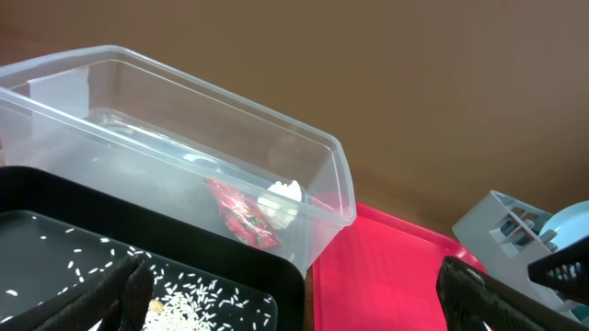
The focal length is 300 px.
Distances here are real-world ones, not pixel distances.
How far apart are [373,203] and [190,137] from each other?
32.3 centimetres

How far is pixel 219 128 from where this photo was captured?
16.21 inches

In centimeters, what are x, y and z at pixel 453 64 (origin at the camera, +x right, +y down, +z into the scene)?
(29.6, -19.1, 55.7)

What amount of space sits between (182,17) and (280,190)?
1.231 feet

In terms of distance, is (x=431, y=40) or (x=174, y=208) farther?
(x=431, y=40)

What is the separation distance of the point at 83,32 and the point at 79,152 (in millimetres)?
421

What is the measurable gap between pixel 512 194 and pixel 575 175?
13.8 centimetres

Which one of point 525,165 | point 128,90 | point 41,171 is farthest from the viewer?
point 525,165

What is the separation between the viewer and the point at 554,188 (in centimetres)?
69.7

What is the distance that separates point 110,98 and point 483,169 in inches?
28.85

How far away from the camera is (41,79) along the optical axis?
0.883ft

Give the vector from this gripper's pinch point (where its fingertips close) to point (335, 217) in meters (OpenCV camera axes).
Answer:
(0.035, 0.010, 0.158)

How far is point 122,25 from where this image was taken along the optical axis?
524mm

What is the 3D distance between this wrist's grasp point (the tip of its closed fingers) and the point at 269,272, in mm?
195

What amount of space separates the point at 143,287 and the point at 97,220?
211 mm

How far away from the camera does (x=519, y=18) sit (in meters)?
0.52

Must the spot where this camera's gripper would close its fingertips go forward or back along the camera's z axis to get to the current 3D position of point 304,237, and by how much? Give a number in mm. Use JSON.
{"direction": "forward", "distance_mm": 175}

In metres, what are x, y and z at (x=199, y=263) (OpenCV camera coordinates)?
(-0.089, 0.089, 0.274)

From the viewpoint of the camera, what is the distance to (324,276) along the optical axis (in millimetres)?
336

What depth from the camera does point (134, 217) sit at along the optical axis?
0.26 meters

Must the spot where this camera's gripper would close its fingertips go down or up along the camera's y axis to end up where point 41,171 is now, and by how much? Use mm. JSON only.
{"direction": "up", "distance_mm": 29}

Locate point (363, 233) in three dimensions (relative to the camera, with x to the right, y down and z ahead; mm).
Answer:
(98, 98, 434)

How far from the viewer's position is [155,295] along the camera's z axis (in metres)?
0.24

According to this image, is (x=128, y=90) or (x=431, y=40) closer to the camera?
(x=128, y=90)

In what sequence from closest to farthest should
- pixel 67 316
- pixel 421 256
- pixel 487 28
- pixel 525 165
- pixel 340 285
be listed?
pixel 67 316
pixel 340 285
pixel 421 256
pixel 487 28
pixel 525 165

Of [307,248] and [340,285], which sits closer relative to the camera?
[307,248]

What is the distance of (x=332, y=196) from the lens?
12.67 inches
